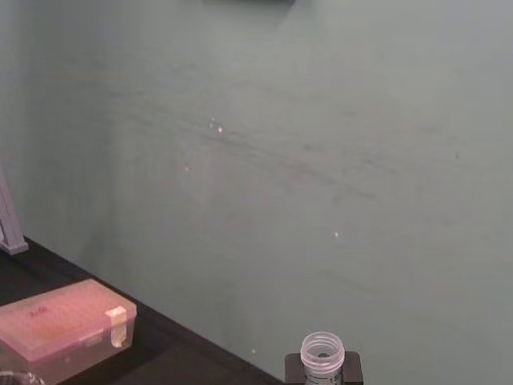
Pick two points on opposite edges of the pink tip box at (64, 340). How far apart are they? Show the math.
Actual size ~ 9.4 cm
Opposite edges: (49, 292), (75, 374)
Size in pixels = sqrt((75 - 49)**2 + (374 - 292)**2) = 86 px
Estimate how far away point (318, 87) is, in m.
0.731
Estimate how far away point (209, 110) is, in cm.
84.7
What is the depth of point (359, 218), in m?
0.750
